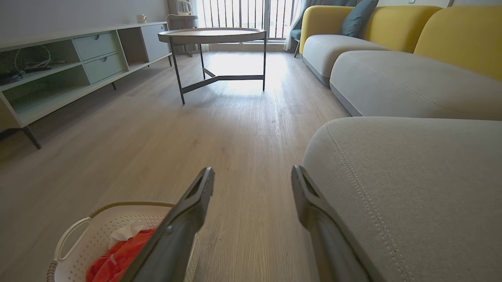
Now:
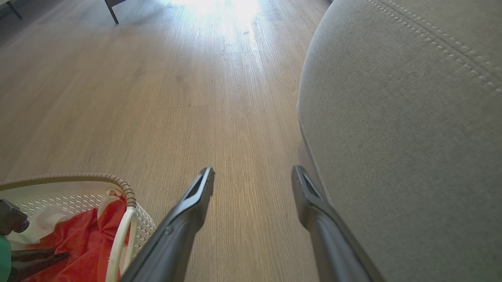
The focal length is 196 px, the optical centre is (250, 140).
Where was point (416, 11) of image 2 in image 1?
[335, 147]
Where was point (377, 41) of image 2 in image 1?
[324, 155]
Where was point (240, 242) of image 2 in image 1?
[252, 267]
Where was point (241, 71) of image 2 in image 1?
[267, 149]
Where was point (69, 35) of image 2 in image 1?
[149, 108]
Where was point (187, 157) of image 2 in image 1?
[223, 204]
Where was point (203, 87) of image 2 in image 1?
[238, 157]
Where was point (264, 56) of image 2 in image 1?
[284, 139]
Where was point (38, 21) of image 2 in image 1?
[127, 94]
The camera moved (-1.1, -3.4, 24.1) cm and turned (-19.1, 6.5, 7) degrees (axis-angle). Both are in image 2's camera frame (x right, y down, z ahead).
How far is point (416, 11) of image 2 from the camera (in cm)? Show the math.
Same point in image 1: (335, 147)
Lens distortion: too large to triangulate
Depth by eye ≈ 14.4 cm
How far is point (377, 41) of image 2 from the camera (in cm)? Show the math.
Same point in image 1: (324, 155)
Lens distortion: small
Corrected for the turn = (324, 155) rotated by (19.1, -6.5, -7) degrees = (299, 81)
Disparity in x = 299 - 377 = -78 px
Pixels from centre = 299 - 250 = 49 px
Depth = (focal length · move right - pixels from centre · move ahead) / disparity = (196 · (-1.1) - 49 · 24.1) / (-78) = (-215.6 - 1180.9) / (-78) = -1396.5 / (-78) = 17.9 cm
